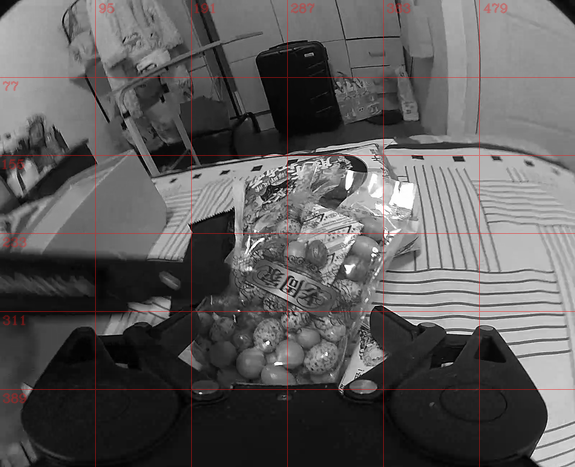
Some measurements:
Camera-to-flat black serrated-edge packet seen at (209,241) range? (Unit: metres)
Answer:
0.249 metres
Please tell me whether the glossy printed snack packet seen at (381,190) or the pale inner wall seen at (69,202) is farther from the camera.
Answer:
the pale inner wall
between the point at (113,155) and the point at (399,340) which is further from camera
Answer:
the point at (113,155)
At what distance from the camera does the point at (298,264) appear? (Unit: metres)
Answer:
0.160 metres
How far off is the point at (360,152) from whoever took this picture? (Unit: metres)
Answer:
0.232 metres
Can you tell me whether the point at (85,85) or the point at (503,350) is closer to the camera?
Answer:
the point at (503,350)
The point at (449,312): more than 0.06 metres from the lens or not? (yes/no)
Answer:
yes
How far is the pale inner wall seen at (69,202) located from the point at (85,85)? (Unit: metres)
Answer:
1.663 metres
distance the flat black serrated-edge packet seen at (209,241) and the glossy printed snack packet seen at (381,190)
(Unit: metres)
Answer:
0.161 metres
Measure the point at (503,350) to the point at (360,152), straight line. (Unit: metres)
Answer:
0.210 metres
